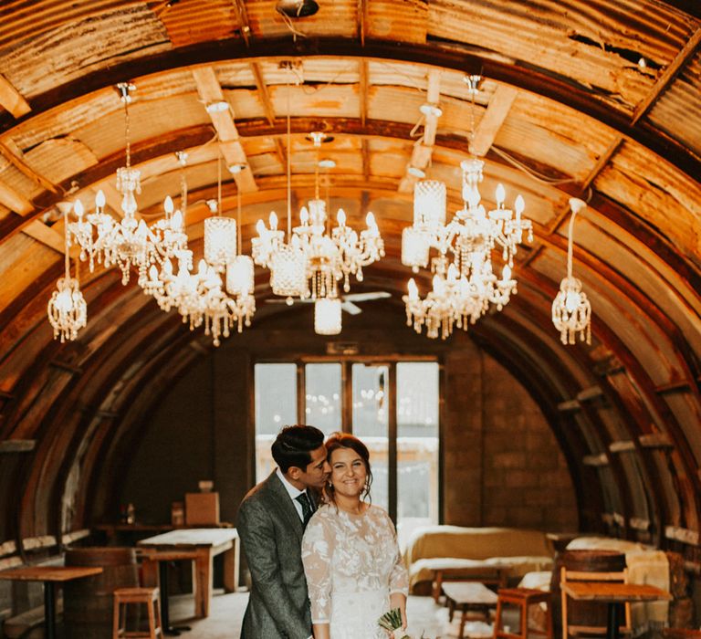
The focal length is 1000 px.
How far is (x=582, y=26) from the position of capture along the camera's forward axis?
5023 mm

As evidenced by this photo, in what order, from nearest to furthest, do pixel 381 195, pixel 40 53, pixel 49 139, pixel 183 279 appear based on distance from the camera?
pixel 40 53 → pixel 49 139 → pixel 183 279 → pixel 381 195

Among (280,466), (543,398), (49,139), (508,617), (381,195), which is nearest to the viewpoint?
(280,466)

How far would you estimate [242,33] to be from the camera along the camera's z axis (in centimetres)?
564

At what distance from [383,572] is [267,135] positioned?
4.27m

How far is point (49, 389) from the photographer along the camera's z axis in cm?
1085

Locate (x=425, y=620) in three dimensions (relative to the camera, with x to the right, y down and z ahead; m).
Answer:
(0.89, 3.54, 11.79)

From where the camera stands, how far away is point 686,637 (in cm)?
610

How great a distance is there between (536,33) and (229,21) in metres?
1.69

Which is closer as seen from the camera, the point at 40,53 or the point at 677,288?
the point at 40,53

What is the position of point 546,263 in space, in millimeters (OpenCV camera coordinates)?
(1876, -538, 9602)

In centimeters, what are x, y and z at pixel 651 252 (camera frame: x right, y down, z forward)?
(211, -47, 704)

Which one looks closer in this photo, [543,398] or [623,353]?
[623,353]

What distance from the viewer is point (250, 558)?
13.1 feet

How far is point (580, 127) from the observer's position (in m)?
6.34

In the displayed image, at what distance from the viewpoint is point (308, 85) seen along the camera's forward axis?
689 centimetres

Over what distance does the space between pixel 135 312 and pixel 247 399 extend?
4.51 meters

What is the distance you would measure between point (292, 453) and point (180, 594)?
1116 centimetres

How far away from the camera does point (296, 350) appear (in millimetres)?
15562

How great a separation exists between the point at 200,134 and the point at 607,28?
11.1 ft

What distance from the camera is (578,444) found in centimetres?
1434

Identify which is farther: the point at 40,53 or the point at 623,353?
the point at 623,353

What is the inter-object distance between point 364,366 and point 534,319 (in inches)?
193
